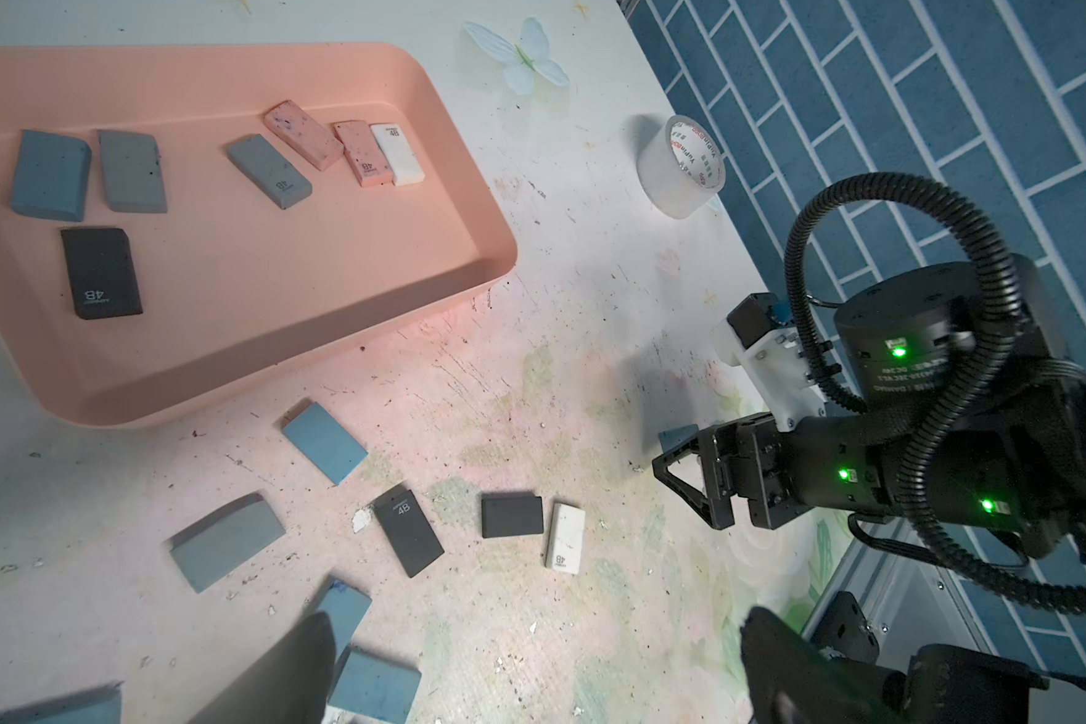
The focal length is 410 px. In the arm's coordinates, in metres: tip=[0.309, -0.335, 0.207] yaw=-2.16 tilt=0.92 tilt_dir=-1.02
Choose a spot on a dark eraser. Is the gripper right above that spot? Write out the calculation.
Dark eraser: pixel (105, 293)
Where the gripper would land: (388, 566)
Gap right in the image: about -0.161 m
Gap up in the image: about 0.132 m
Image right, in the arm's axes = (cos(yaw), sin(yaw)) = (cos(-2.16), sin(-2.16)) = (-0.556, -0.831)
Image up, in the arm's axes = (-sin(yaw), cos(yaw)) = (0.831, -0.556)
Move = gap right * image right + gap up * image up = -0.161 * (-0.556, -0.831) + 0.132 * (0.831, -0.556) = (0.199, 0.060) m
Target = tip + move = (0.309, -0.335) + (0.199, 0.060) = (0.508, -0.275) m
Distance to move = sqrt(0.199^2 + 0.060^2) = 0.208 m
Lined up (within 0.02 m)? 0.208 >= 0.02, so no
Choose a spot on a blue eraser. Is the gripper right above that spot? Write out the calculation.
Blue eraser: pixel (52, 172)
Where the gripper would land: (388, 566)
Gap right in the image: about -0.198 m
Gap up in the image: about 0.191 m
Image right, in the arm's axes = (cos(yaw), sin(yaw)) = (cos(-2.16), sin(-2.16)) = (-0.556, -0.831)
Image up, in the arm's axes = (-sin(yaw), cos(yaw)) = (0.831, -0.556)
Move = gap right * image right + gap up * image up = -0.198 * (-0.556, -0.831) + 0.191 * (0.831, -0.556) = (0.269, 0.058) m
Target = tip + move = (0.309, -0.335) + (0.269, 0.058) = (0.578, -0.277) m
Distance to move = sqrt(0.269^2 + 0.058^2) = 0.275 m
Lined up (within 0.02 m)? 0.275 >= 0.02, so no
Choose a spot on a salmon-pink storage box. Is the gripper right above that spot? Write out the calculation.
Salmon-pink storage box: pixel (265, 285)
Where the gripper would land: (388, 566)
Gap right in the image: about -0.093 m
Gap up in the image: about 0.158 m
Image right, in the arm's axes = (cos(yaw), sin(yaw)) = (cos(-2.16), sin(-2.16)) = (-0.556, -0.831)
Image up, in the arm's axes = (-sin(yaw), cos(yaw)) = (0.831, -0.556)
Move = gap right * image right + gap up * image up = -0.093 * (-0.556, -0.831) + 0.158 * (0.831, -0.556) = (0.183, -0.011) m
Target = tip + move = (0.309, -0.335) + (0.183, -0.011) = (0.492, -0.346) m
Distance to move = sqrt(0.183^2 + (-0.011)^2) = 0.183 m
Lined up (within 0.02 m)? 0.183 >= 0.02, so no
